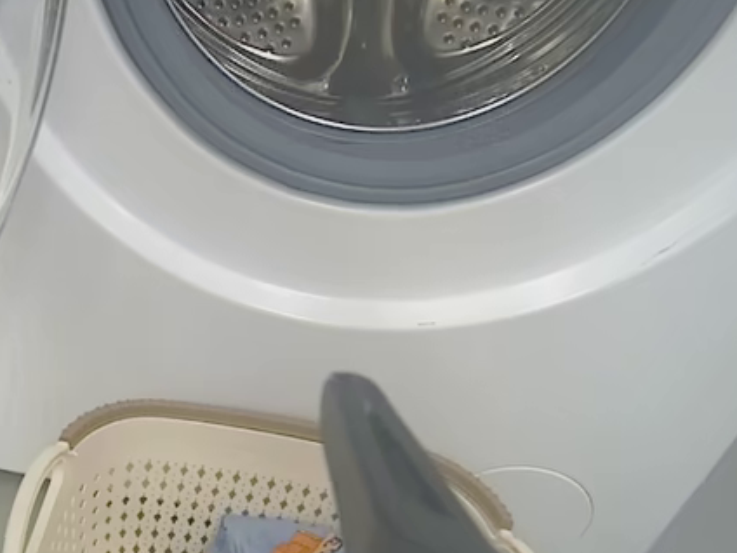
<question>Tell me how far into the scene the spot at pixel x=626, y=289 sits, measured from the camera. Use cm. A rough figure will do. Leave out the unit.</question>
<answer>51</answer>
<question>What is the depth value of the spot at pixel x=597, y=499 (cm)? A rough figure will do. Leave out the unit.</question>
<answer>61</answer>
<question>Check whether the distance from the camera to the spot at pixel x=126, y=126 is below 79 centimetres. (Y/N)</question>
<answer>Y</answer>
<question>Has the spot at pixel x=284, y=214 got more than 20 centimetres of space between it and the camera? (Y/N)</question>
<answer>Y</answer>
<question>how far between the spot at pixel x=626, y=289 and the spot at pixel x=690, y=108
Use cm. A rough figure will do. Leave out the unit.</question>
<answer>10</answer>
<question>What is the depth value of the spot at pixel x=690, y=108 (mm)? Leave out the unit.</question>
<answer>470</answer>
